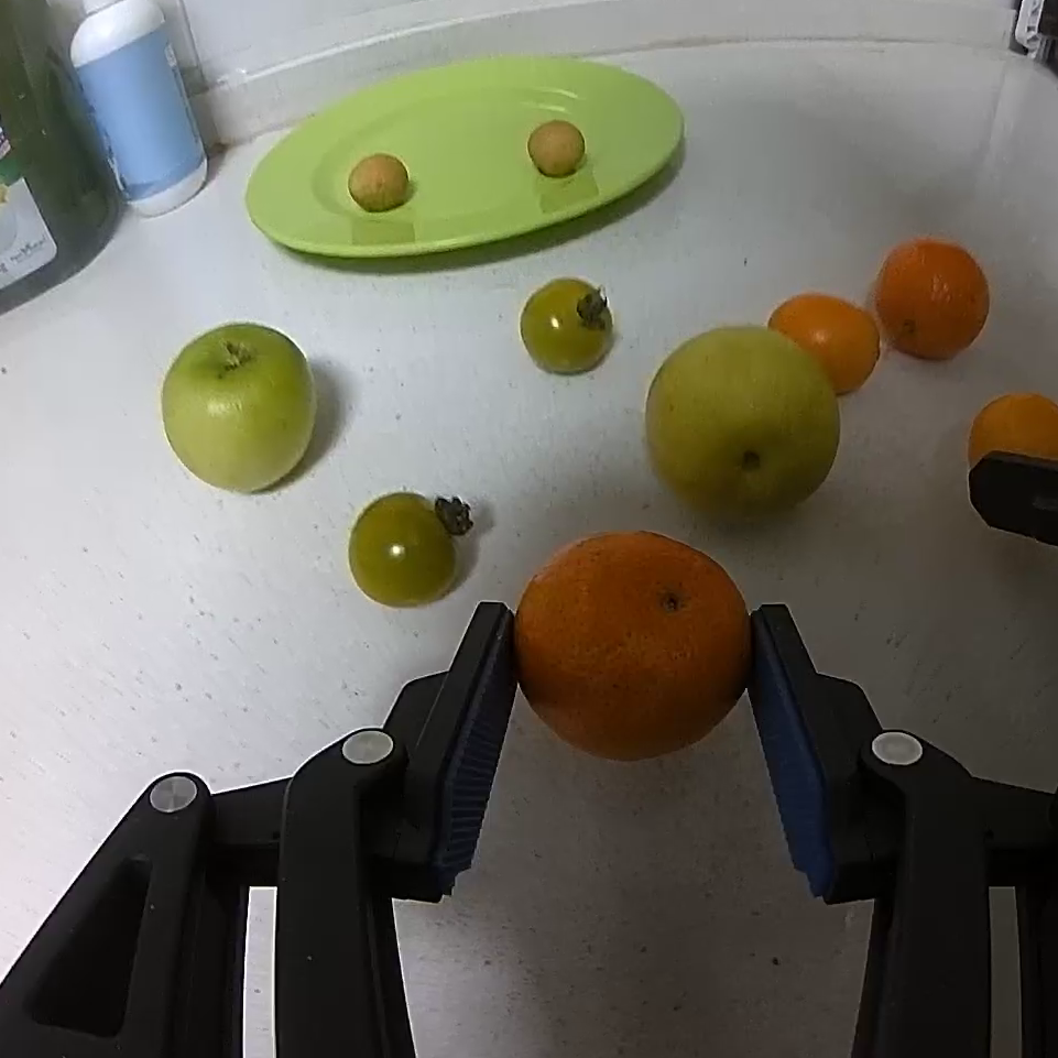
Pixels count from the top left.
What depth does the camera see the pear at, in mm? Number only. 152
Is the pear small enough across to fit a 30 mm opening? Nope
Estimate the camera's range to the green plate. In mm, please. Number only. 325
